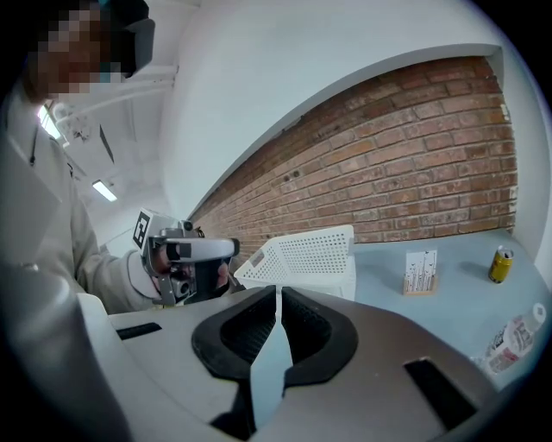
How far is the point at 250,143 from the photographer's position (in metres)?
0.579

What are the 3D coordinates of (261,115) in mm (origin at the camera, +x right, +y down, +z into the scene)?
(-66, -469, 472)

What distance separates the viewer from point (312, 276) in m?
0.529

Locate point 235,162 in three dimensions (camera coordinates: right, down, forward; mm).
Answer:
(-256, -366, 732)

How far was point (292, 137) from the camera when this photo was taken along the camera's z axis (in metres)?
0.572

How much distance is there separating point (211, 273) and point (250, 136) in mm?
620

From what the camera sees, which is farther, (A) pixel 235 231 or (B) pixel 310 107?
(A) pixel 235 231

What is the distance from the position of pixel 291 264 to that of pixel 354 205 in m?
0.394

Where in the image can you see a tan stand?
(423, 293)

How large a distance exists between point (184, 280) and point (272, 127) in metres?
0.602

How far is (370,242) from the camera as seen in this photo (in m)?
0.549

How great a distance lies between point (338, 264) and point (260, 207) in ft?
2.227

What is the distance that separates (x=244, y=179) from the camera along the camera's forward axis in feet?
3.058

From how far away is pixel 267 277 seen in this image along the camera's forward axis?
49.8cm

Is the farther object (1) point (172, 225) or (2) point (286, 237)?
(2) point (286, 237)

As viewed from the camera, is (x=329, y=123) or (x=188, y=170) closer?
(x=329, y=123)

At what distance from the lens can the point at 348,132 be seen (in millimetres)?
419

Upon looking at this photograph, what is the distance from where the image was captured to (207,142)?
0.787m
